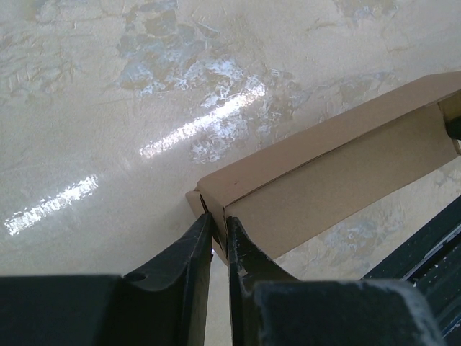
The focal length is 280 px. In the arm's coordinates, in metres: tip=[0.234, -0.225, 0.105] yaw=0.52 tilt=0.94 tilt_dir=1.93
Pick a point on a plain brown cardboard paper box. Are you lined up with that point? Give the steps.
Plain brown cardboard paper box: at (293, 189)
Where the gripper would land if it went straight down: (219, 221)
Error right in the image ≈ 0.046 m
Error up in the image ≈ 0.018 m
Image right, in the arm's axes = (cos(yaw), sin(yaw)) = (cos(0.52), sin(0.52)) = (0.868, 0.497)
Image up, in the arm's axes = (-sin(yaw), cos(yaw)) = (-0.497, 0.868)
Move = error right × image right + error up × image up = 0.046 × (0.868, 0.497) + 0.018 × (-0.497, 0.868) = (0.031, 0.038) m
Goal = tip + move = (0.234, -0.225) + (0.031, 0.038) = (0.265, -0.187) m
Length of the move = √(0.031² + 0.038²) = 0.049 m
Lined up (within 0.02 m)? 0.049 ≥ 0.02, so no
